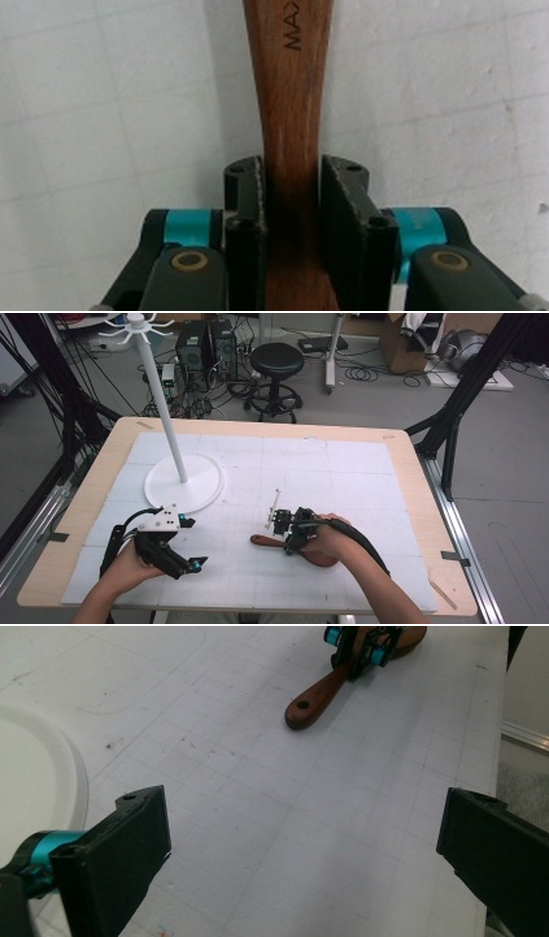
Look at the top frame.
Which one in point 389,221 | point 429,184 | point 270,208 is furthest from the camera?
point 429,184

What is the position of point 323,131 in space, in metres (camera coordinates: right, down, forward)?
(0.012, -0.006, 0.107)

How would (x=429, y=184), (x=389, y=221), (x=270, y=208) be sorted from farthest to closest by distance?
(x=429, y=184), (x=270, y=208), (x=389, y=221)

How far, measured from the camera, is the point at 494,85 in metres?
0.106

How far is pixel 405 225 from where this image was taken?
0.074 metres

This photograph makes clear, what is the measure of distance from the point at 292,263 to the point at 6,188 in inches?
3.09

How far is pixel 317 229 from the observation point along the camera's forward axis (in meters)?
0.088

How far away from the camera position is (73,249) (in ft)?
0.359

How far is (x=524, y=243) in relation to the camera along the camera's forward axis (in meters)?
0.112

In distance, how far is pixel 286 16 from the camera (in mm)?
81

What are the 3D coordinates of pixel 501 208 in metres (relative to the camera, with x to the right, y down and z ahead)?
(0.057, 0.014, 0.110)

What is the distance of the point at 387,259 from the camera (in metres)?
0.067

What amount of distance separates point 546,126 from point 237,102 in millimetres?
76

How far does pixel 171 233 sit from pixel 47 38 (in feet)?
0.216

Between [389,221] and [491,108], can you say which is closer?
[389,221]

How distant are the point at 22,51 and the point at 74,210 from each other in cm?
4.2

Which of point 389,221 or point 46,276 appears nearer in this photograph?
point 389,221

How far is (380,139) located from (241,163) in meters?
0.038

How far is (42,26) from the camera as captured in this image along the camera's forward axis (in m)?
0.102

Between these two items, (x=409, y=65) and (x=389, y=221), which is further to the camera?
(x=409, y=65)

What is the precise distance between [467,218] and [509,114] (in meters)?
0.027

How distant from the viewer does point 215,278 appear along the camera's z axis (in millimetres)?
58

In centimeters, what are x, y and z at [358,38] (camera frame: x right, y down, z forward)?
(2.0, -2.8, 10.4)
